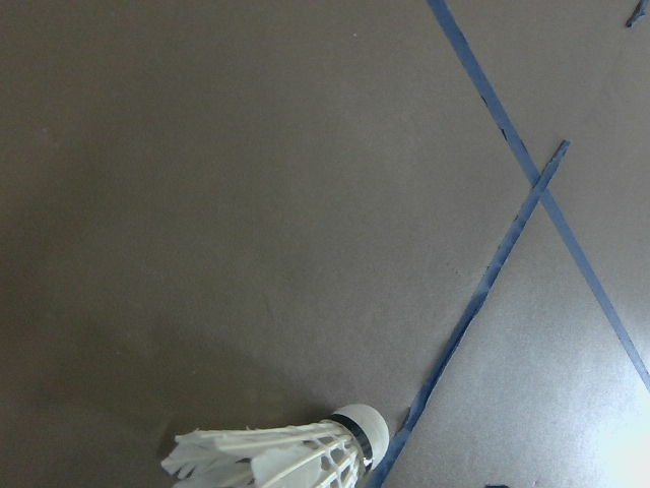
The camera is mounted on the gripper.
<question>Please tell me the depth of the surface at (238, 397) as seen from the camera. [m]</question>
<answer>Roughly 0.184 m.</answer>
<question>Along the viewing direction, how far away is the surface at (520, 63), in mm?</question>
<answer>Estimated at 267 mm.</answer>
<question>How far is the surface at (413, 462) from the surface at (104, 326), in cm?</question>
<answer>My estimate is 17.0 cm.</answer>
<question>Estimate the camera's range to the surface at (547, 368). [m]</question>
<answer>0.313 m.</answer>
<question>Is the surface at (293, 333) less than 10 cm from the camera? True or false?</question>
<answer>False.</answer>
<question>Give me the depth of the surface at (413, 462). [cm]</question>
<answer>Estimated at 24.5 cm.</answer>
